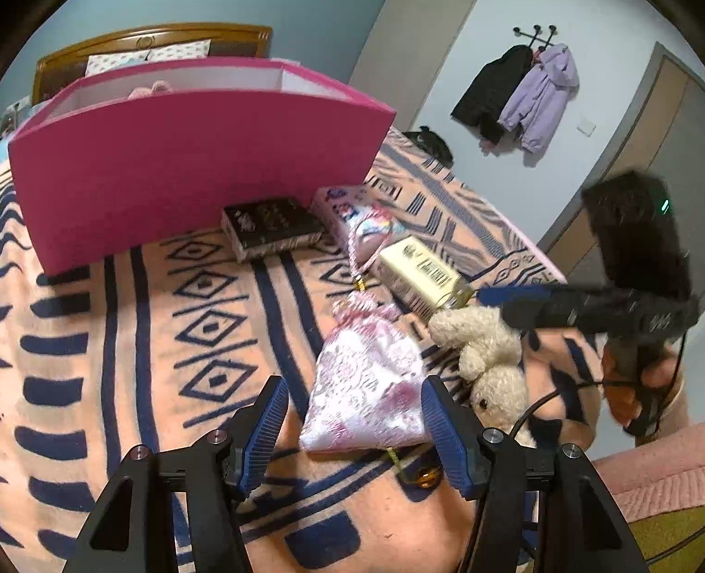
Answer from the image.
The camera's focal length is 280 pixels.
What's the camera's distance to the magenta open box at column 194, row 169? Measure in cm.
Answer: 15.1 centimeters
What's the camera's distance to the bed blanket at column 125, row 335? Measure in cm.
Answer: 11.9 centimeters
What's the camera's distance to the spot at pixel column 517, row 189? Measure in cm.
Answer: 131.1 centimeters
What's the camera's distance to the floral tissue pack at column 355, row 214? Measure in cm.
Answer: 22.2 centimeters
What's the camera's distance to the spot at pixel column 348, row 209? Measure in cm.
Answer: 22.5 centimeters
